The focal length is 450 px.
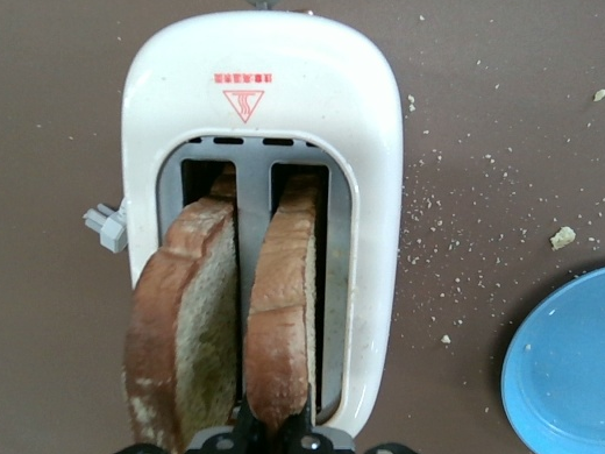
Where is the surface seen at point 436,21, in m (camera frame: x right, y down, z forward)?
(0.094, -0.144, 0.317)

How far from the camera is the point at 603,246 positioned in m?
0.342

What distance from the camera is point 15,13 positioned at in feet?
1.161

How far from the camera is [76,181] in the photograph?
1.267 feet

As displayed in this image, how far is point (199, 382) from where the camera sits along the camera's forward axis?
177 millimetres

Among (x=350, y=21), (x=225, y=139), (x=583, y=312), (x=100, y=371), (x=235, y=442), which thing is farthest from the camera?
(x=100, y=371)

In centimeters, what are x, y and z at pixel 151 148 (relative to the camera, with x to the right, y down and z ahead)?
(-6.7, -3.5, 20.1)

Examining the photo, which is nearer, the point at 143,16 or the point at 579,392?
the point at 143,16

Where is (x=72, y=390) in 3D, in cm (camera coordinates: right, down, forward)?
(-23.2, 16.5, 45.0)

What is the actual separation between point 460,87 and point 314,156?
0.603 ft

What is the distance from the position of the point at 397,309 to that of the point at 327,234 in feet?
0.647

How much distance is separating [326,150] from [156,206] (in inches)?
3.26

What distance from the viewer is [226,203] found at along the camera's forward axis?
0.211 m

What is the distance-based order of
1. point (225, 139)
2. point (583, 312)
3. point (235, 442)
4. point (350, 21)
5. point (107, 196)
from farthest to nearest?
point (107, 196) → point (583, 312) → point (350, 21) → point (225, 139) → point (235, 442)

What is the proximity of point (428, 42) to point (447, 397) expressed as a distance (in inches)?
11.64

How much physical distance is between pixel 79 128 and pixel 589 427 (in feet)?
1.640

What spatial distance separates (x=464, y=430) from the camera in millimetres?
403

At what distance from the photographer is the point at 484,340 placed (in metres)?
0.376

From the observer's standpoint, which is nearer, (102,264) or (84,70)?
(84,70)

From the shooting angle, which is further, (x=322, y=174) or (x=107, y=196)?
(x=107, y=196)

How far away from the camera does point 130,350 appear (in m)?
0.150

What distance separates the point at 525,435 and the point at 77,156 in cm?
44.3

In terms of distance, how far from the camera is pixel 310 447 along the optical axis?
11.4cm
